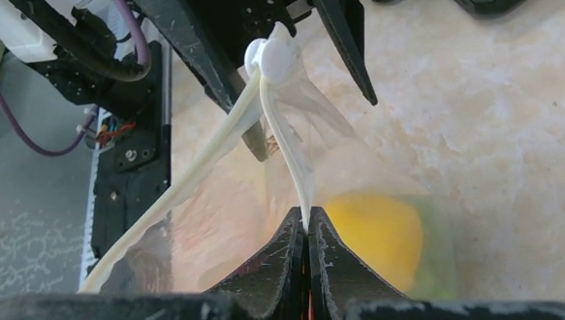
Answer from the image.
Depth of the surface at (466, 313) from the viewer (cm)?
Approximately 3.2cm.
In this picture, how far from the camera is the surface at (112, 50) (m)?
Approximately 0.501m.
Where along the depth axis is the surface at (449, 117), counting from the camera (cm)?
Approximately 36.2cm.
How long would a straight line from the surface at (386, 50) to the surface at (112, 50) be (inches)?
Approximately 12.3in.
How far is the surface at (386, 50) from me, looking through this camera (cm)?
Approximately 42.3cm.
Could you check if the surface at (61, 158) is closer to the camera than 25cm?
Nope.
